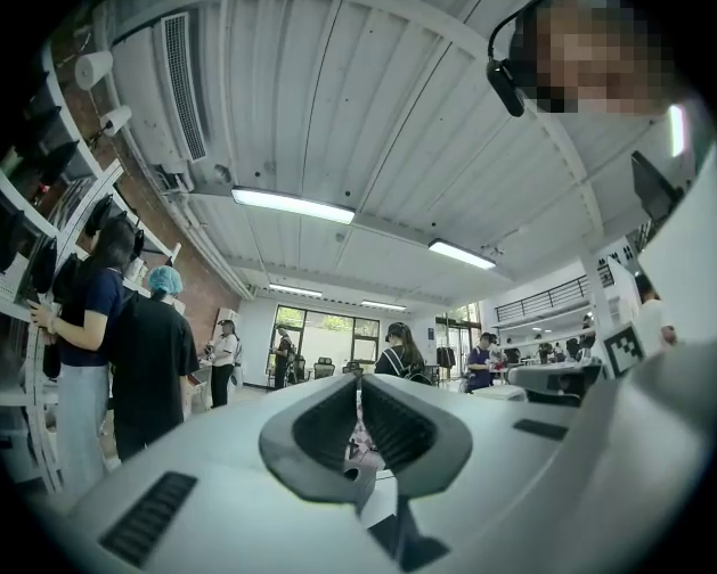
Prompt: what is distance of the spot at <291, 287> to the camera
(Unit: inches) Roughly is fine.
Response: Relative to the camera, the spot at <291, 287> sits at a depth of 158in.

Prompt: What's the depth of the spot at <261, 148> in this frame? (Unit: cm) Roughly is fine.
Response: The distance from the camera to the spot at <261, 148> is 135cm.

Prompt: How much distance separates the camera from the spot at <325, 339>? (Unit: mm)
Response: The range from the camera to the spot at <325, 339> is 5126mm.

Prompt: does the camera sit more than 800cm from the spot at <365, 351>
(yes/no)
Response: no

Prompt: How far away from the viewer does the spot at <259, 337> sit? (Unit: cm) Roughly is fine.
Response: Looking through the camera, the spot at <259, 337> is about 472cm away.

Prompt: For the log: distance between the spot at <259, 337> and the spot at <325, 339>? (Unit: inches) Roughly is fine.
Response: The direct distance between the spot at <259, 337> and the spot at <325, 339> works out to 81in.

